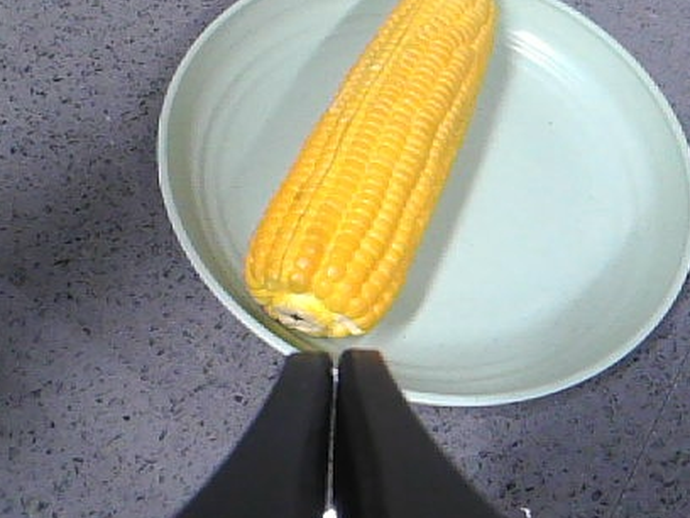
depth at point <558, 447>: 11.1 in
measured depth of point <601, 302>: 11.5 in
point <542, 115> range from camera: 13.4 in
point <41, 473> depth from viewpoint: 10.3 in
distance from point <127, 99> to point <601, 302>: 7.7 in
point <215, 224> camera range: 11.6 in
